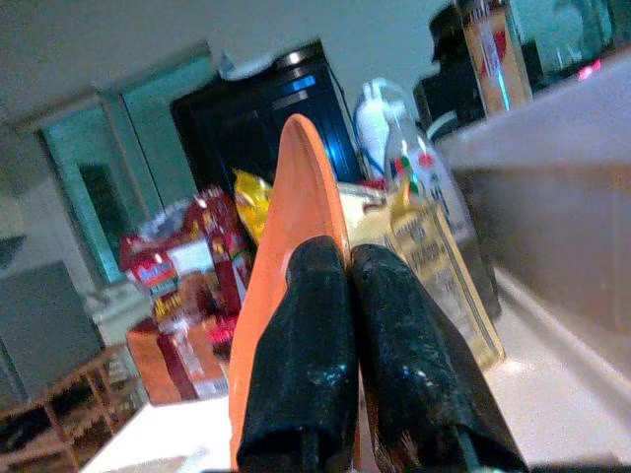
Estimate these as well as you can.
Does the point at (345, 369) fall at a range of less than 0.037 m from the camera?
No
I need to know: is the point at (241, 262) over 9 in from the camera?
Yes
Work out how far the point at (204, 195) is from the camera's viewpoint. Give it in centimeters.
Approximately 51.3 cm.
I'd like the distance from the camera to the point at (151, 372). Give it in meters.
It's roughly 0.539 m from the lens.
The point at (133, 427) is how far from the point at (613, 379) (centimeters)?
I get 53.3 cm.
